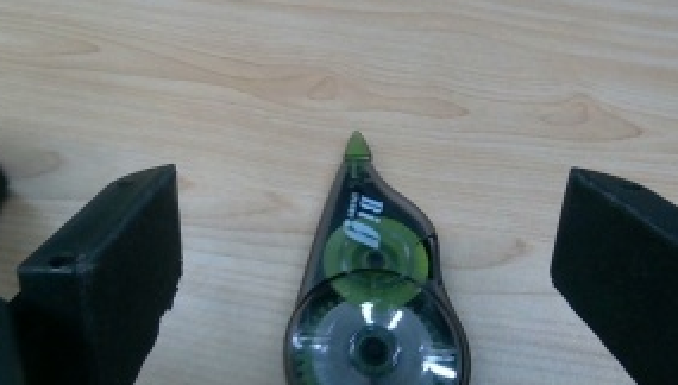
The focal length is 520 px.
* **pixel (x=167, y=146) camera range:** 194 mm.
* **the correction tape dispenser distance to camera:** 140 mm.
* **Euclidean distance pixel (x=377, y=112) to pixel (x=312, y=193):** 47 mm.
